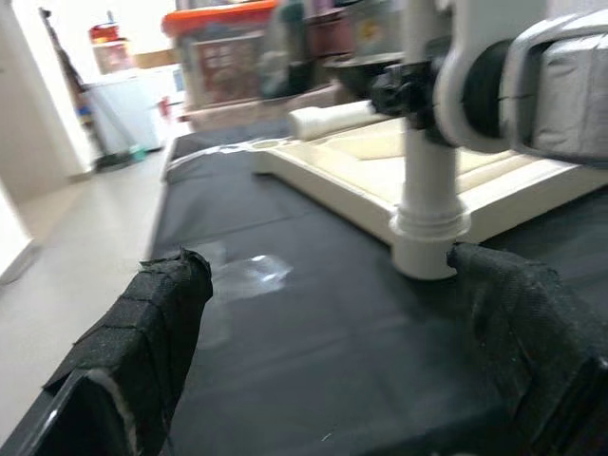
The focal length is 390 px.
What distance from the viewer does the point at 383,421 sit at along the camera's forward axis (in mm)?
188

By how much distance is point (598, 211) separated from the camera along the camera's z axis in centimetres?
32.3

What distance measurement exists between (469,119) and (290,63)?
3.564 feet

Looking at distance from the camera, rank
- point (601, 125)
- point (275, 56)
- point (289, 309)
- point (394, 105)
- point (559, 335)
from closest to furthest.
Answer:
point (559, 335) < point (601, 125) < point (394, 105) < point (289, 309) < point (275, 56)

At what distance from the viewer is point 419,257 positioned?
0.260 m

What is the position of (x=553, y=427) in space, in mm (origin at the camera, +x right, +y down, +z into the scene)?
(42, 33, 64)

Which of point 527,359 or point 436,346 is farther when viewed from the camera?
point 436,346

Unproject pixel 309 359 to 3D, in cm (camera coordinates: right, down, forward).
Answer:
(0.4, 7.6, 22.9)

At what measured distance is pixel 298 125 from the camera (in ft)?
1.762

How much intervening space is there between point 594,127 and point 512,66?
0.122 ft

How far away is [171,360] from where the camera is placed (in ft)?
0.253

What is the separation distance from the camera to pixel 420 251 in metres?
0.257

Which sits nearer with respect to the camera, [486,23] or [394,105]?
[486,23]

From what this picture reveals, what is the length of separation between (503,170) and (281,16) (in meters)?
0.974

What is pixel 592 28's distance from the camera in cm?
12.5

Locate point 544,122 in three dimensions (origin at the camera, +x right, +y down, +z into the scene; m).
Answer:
(0.092, -0.041, 0.144)

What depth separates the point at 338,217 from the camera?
1.261 ft

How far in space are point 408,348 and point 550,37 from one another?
16.6 cm

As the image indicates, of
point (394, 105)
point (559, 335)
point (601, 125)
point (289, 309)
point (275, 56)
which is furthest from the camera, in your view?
point (275, 56)

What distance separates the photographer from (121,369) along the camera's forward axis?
0.198 feet

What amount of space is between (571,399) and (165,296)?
0.238 feet

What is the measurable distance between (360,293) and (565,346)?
216 mm

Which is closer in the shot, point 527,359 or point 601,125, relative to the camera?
point 527,359
